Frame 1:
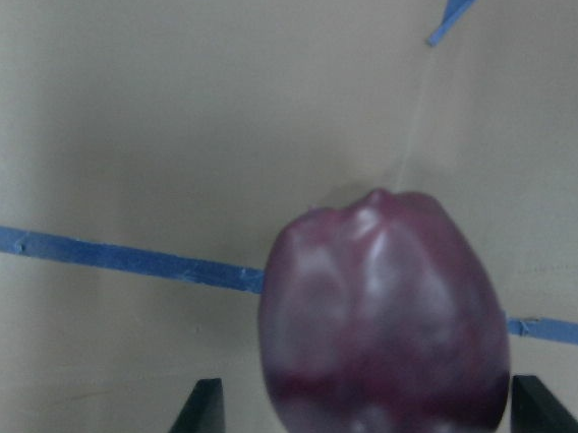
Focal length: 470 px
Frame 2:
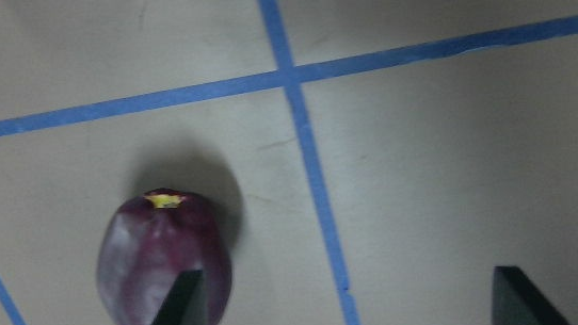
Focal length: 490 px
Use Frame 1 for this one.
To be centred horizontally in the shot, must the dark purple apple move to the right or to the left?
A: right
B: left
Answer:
B
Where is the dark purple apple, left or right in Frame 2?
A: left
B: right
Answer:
A
